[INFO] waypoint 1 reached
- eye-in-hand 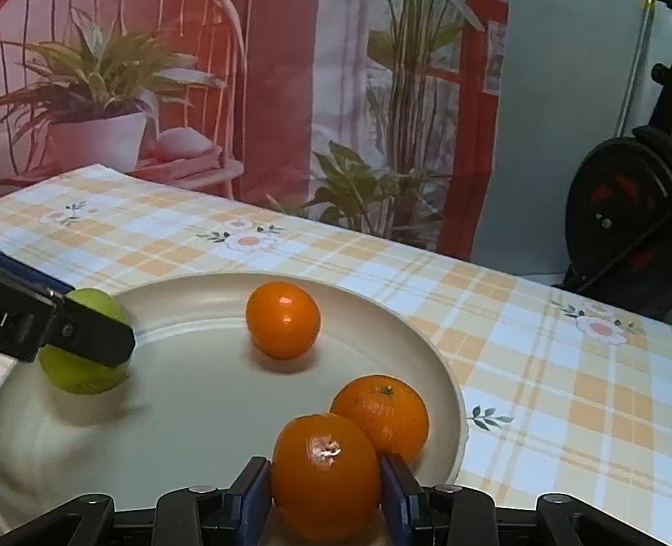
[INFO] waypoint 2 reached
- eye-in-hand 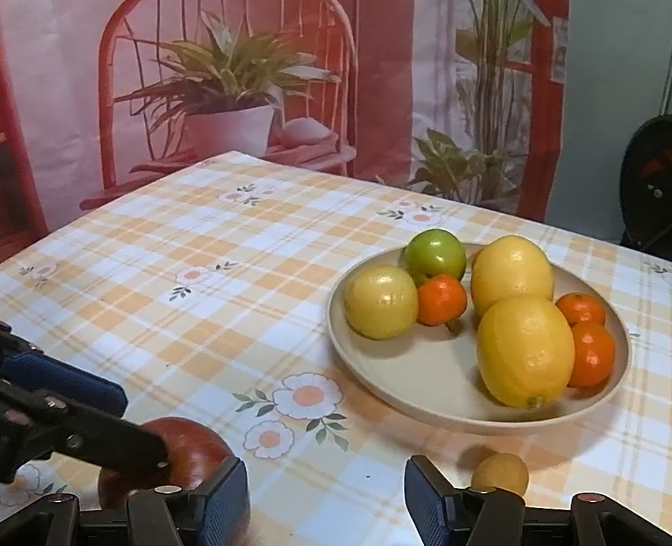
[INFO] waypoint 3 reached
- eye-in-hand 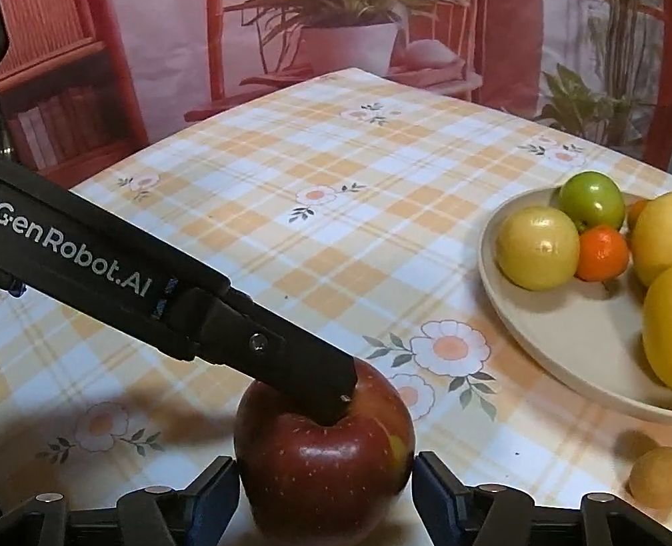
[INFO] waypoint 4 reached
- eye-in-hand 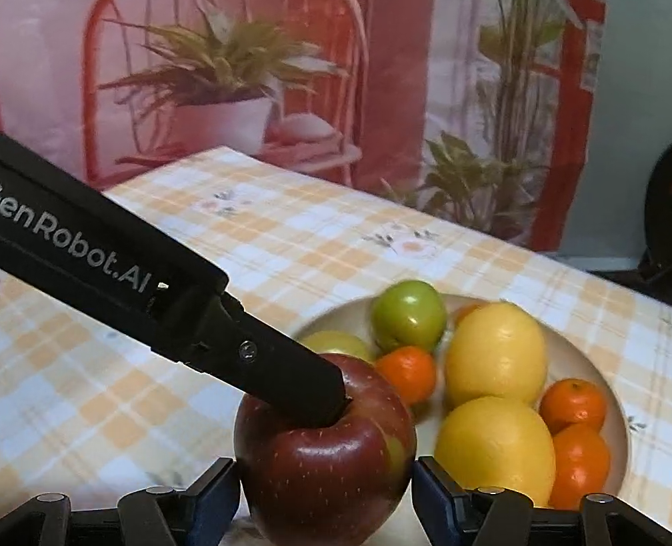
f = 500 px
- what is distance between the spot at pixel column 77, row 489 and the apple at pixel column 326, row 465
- About 17.0 centimeters
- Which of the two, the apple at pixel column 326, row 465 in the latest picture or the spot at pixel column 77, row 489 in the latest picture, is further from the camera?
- The spot at pixel column 77, row 489 in the latest picture
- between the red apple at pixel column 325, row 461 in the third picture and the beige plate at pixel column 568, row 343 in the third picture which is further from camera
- The beige plate
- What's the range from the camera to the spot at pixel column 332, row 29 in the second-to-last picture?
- About 65.3 centimeters
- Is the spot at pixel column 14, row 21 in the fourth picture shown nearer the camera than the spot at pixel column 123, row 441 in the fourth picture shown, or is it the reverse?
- The spot at pixel column 123, row 441 in the fourth picture shown
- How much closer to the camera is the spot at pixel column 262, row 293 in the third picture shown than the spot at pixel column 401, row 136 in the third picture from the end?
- 59.3 centimeters
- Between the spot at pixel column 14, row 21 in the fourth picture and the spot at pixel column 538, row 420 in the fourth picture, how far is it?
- About 71.2 centimeters
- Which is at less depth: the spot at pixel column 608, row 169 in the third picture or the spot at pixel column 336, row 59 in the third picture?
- The spot at pixel column 608, row 169 in the third picture
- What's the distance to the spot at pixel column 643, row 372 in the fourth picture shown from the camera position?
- About 29.5 centimeters
